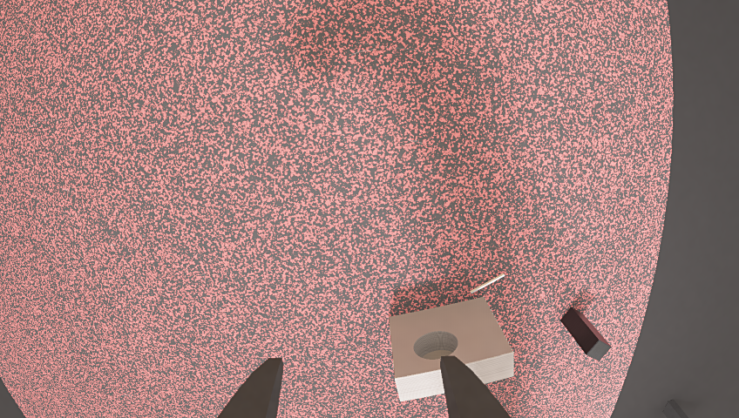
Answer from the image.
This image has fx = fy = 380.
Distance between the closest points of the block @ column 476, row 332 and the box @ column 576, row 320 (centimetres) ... 9.6 centimetres
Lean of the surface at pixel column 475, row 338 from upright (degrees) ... 0 deg
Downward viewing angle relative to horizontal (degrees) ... 72 deg
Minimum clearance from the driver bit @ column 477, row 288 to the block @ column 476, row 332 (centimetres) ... 0.8 centimetres
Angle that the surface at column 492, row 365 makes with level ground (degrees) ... 0 deg
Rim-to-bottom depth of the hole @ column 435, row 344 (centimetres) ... 2.4 centimetres
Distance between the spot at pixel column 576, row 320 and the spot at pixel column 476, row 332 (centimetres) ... 13.8 centimetres
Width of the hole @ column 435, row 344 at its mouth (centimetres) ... 4.1 centimetres
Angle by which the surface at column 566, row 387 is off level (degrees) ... 0 deg
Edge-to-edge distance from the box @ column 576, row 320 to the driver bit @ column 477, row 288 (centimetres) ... 10.4 centimetres
